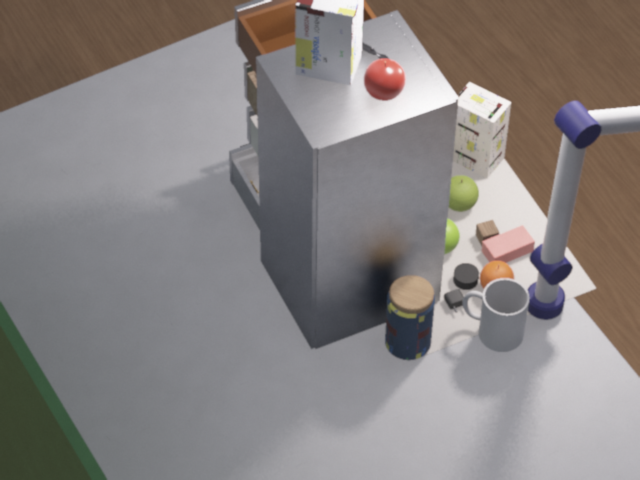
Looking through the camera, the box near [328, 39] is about 319 centimeters away.
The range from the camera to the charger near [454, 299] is 365 centimeters.
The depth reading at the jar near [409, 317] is 348 centimeters.
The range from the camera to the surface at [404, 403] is 353 centimeters.
